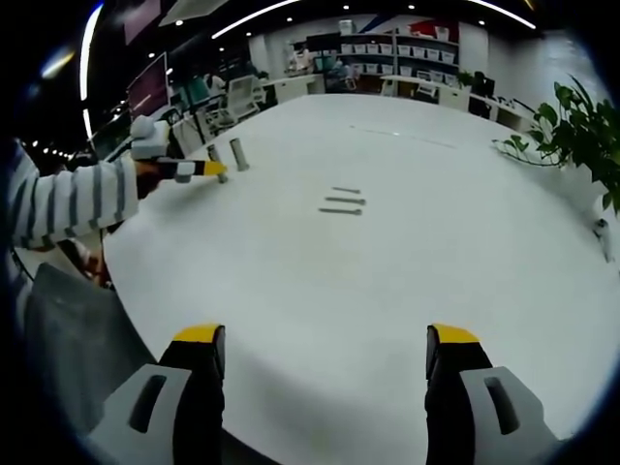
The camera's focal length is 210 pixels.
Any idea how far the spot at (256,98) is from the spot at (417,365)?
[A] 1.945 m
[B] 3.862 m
[B]
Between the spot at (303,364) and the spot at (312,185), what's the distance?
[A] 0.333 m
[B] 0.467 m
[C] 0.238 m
[C]
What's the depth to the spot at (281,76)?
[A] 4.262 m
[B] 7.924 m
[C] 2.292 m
[A]
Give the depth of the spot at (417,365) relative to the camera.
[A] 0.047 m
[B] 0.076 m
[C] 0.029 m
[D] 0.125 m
[D]
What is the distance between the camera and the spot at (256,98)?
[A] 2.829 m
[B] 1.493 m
[A]
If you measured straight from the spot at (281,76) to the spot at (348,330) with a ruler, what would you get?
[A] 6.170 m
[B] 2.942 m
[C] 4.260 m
[A]
